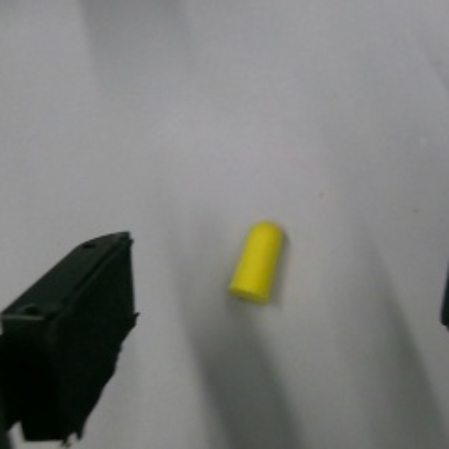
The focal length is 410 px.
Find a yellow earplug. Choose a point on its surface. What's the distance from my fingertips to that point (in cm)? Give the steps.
Where the fingertips would meet: pixel (280, 248), depth ≈ 11.2 cm
Yellow earplug: pixel (253, 277), depth ≈ 12.0 cm
Forward = object depth − fingertip depth = 12.0 − 11.2 = 0.8 cm
Right of the fingertips ≈ -0.7 cm
Down from the fingertips ≈ 0.9 cm
Total distance = √(forward² + right² + down²) = √(0.8² + (-0.7)² + 0.9²) = 1.4 cm
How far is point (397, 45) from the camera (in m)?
0.15
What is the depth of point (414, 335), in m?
0.12
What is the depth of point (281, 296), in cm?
12.8
